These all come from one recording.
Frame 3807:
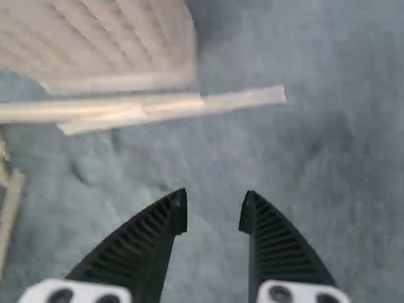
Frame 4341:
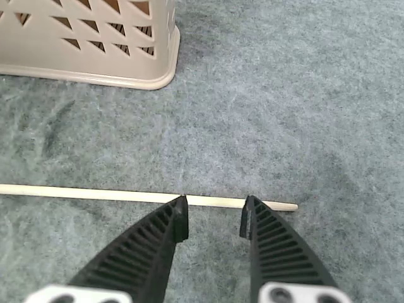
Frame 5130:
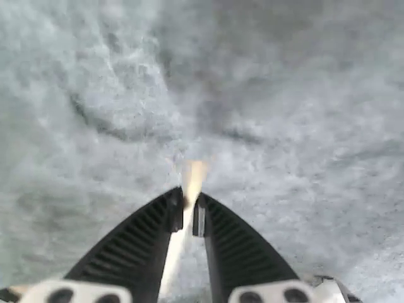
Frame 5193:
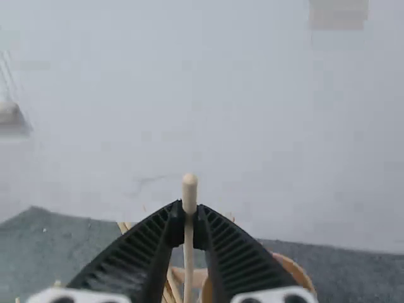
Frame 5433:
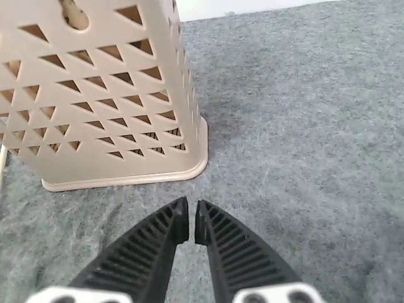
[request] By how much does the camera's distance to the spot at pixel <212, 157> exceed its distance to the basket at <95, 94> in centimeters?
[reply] 6.9 cm
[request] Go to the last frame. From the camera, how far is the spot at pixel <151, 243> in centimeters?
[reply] 9.6 cm
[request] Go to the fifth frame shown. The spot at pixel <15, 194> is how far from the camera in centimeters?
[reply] 24.1 cm
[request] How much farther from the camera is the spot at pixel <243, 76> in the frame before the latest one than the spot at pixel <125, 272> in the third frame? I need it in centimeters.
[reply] 28.5 cm
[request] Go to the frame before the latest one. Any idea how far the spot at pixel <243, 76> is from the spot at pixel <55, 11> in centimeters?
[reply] 30.1 cm
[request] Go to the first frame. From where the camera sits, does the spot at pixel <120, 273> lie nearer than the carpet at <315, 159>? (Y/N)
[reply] Y
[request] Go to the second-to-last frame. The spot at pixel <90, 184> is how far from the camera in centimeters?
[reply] 58.3 cm
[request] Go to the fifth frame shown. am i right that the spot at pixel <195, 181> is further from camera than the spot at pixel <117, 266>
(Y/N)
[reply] Y
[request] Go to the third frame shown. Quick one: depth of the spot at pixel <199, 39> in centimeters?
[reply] 12.3 cm
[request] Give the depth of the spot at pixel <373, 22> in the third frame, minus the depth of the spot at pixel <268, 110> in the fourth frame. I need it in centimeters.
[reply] -25.3 cm
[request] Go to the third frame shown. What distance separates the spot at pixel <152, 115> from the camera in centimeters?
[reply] 14.3 cm
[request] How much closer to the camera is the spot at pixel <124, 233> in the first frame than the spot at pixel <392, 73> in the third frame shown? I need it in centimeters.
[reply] 4.5 cm
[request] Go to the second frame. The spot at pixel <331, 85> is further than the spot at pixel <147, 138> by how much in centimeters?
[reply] 2.9 cm
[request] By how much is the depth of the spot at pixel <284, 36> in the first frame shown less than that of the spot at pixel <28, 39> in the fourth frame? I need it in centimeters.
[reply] 21.0 cm
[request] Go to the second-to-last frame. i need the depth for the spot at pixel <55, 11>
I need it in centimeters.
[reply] 42.5 cm
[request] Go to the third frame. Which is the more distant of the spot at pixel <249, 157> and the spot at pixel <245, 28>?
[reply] the spot at pixel <249, 157>
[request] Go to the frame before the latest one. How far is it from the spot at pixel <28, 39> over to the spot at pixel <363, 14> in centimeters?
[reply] 48.5 cm
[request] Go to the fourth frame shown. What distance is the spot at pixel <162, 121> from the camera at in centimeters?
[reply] 44.8 cm
